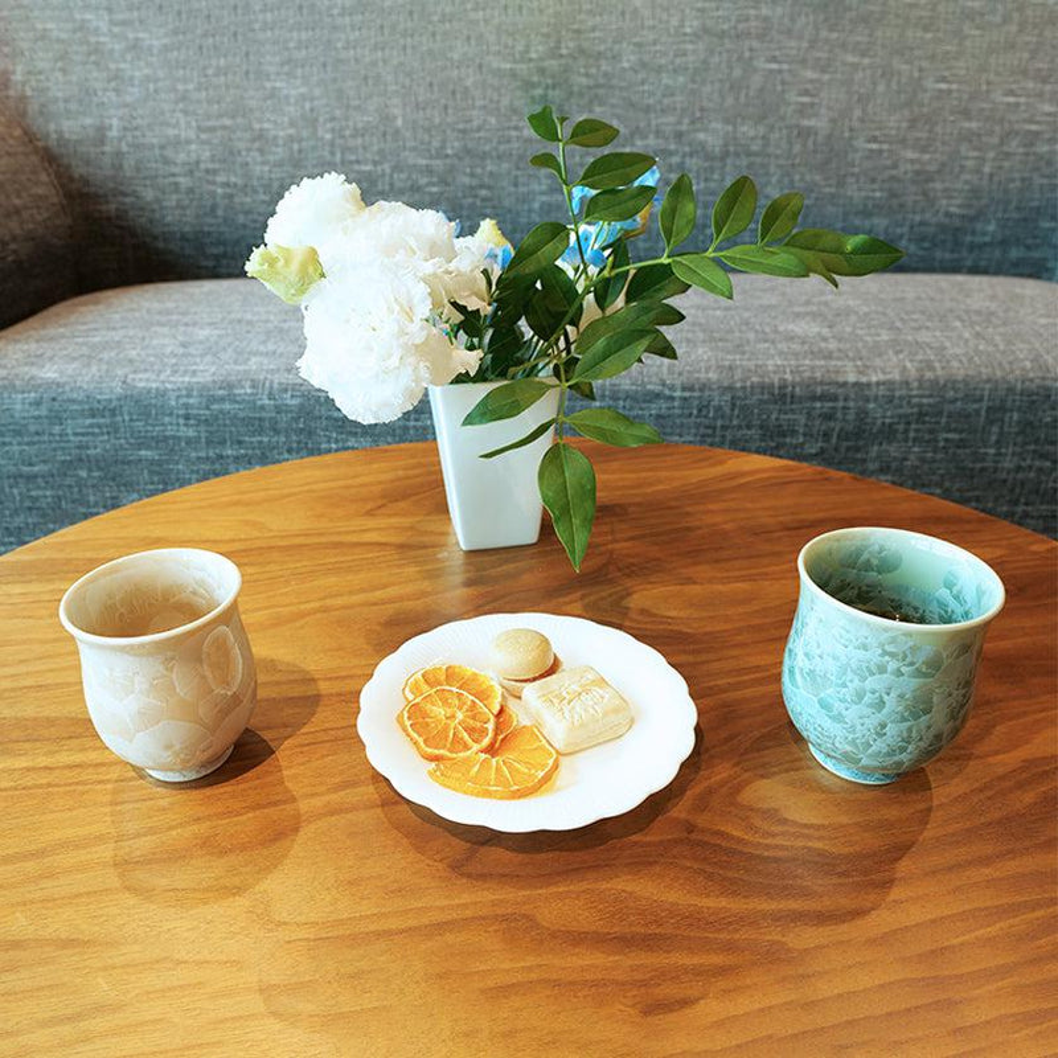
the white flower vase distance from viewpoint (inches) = 34
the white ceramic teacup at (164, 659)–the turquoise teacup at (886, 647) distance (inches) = 12
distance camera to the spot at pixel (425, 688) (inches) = 28
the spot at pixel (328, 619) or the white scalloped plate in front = white scalloped plate
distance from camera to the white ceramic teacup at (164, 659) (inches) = 25
